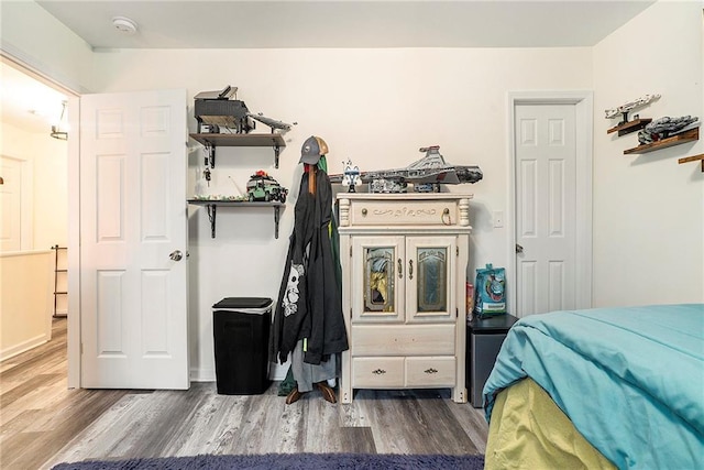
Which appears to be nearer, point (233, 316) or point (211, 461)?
point (211, 461)

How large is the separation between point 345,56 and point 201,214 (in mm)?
1589

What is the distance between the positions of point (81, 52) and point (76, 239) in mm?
1321

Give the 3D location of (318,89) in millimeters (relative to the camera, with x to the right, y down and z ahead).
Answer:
(-249, -1079, 2303)

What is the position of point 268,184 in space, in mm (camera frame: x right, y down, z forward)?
(-575, -351, 2146)

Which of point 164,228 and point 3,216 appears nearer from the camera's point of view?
point 164,228

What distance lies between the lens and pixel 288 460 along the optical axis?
4.83 ft

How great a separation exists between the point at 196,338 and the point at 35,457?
0.94 m

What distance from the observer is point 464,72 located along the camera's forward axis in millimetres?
2334

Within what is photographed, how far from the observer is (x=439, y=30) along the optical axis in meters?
2.10

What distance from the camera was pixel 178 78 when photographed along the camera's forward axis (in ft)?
7.56

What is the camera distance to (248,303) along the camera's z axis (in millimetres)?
2127

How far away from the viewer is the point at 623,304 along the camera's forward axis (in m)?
2.15

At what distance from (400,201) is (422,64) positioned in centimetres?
115

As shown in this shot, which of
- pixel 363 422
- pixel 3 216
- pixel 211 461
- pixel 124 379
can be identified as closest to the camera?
pixel 211 461

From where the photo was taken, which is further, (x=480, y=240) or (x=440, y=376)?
(x=480, y=240)

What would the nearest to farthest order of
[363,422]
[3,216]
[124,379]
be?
[363,422] < [124,379] < [3,216]

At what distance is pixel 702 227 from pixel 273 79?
2803 millimetres

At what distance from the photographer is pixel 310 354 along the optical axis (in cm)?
190

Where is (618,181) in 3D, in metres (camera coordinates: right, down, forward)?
(1.86, -0.38, 2.16)

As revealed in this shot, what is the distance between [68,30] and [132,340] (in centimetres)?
214

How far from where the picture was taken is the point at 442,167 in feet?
6.58

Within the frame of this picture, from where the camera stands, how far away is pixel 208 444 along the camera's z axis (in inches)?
63.3
